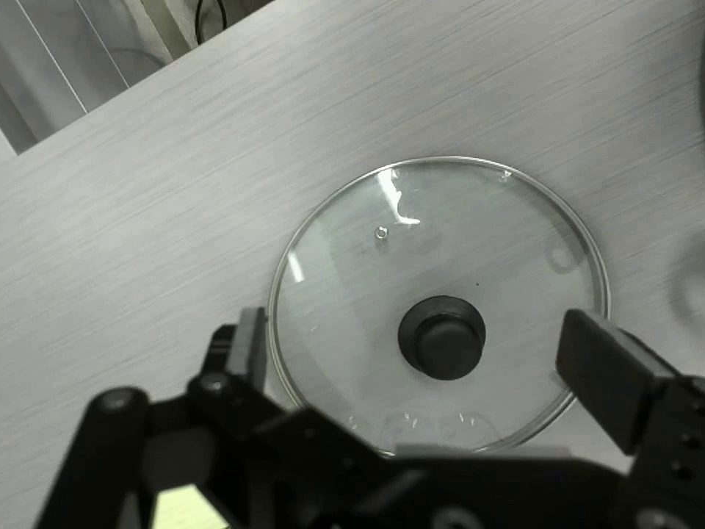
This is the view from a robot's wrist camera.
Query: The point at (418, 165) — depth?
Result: ~39.0 cm
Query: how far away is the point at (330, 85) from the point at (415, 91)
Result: ~5.8 cm
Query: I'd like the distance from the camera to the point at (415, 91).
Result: ~37.7 cm
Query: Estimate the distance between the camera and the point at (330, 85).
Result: ~37.5 cm
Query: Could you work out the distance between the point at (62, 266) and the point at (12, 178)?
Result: ~7.4 cm
